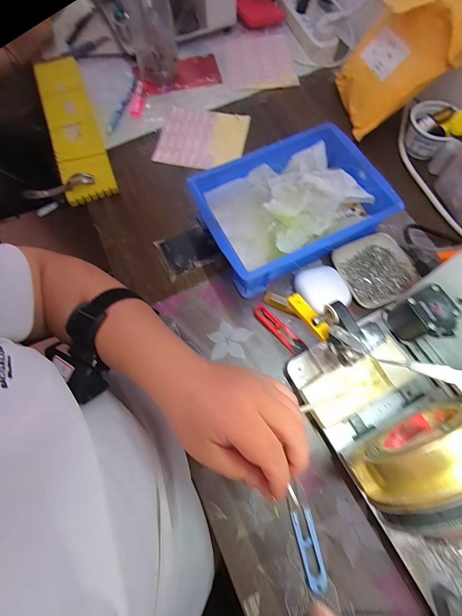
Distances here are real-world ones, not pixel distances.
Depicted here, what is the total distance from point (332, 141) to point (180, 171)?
0.261 m

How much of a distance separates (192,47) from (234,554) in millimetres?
995

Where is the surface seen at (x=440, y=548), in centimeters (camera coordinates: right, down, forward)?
(21.4, 24.5, 30.6)

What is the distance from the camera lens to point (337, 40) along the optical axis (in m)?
0.608

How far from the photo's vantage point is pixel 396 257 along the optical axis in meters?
0.428

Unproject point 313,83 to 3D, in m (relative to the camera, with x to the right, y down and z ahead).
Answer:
(0.163, -0.444, 0.594)

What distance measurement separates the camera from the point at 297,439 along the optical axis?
8.33 inches

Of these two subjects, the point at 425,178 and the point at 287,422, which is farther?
the point at 425,178

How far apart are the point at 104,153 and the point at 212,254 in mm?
281

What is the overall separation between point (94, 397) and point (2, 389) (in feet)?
0.274

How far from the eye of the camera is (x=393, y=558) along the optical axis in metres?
0.314

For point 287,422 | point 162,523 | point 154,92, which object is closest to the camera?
point 287,422

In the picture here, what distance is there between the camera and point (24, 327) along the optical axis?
0.882 feet

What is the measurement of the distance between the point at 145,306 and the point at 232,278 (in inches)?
6.49

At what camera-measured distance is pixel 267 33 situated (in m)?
0.652

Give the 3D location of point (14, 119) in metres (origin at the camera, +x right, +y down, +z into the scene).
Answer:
(-0.524, -0.455, 0.726)

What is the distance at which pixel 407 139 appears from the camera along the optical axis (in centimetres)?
51.8

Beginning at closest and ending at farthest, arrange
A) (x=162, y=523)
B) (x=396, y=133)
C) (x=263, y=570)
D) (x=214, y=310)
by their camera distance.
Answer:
1. (x=162, y=523)
2. (x=263, y=570)
3. (x=214, y=310)
4. (x=396, y=133)

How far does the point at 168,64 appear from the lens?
0.605m

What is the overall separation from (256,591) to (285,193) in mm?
483

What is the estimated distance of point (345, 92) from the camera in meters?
0.560

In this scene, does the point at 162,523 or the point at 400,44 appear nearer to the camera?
the point at 162,523

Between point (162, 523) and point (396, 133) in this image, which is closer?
point (162, 523)
